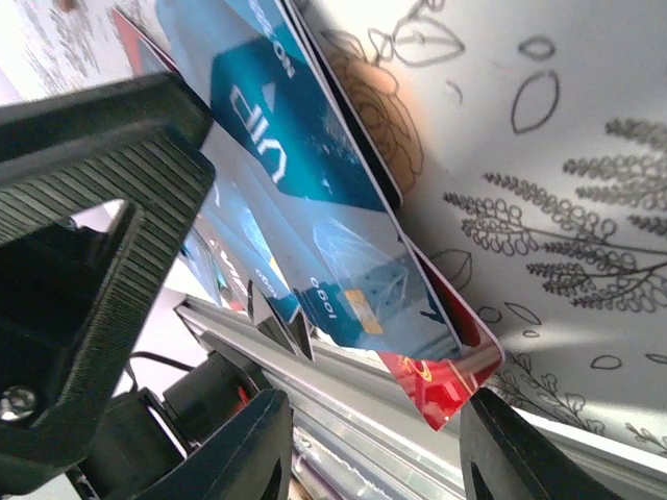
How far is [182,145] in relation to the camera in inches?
3.40

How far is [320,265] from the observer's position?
0.344 feet

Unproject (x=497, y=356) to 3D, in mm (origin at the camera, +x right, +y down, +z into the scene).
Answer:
(31, 20, 81)

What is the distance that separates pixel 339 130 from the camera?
0.249 ft

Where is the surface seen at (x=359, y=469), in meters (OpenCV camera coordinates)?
(0.015, 0.123, 0.248)

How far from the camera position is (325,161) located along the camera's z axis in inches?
3.25

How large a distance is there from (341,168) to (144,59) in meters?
0.097

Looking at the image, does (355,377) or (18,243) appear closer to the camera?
(18,243)

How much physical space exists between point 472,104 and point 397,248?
0.103 ft

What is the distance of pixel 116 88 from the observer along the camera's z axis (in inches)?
4.10

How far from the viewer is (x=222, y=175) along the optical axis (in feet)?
0.424

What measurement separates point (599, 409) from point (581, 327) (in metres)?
0.018

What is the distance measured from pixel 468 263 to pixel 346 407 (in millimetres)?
136

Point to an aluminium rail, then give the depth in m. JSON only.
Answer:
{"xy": [367, 386], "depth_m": 0.187}

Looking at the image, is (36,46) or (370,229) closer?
(370,229)

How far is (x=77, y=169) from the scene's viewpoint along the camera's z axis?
8.1cm

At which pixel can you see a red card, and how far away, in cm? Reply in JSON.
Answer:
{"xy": [444, 380], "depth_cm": 9.1}

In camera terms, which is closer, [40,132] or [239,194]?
[40,132]

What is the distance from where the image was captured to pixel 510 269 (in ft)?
0.225
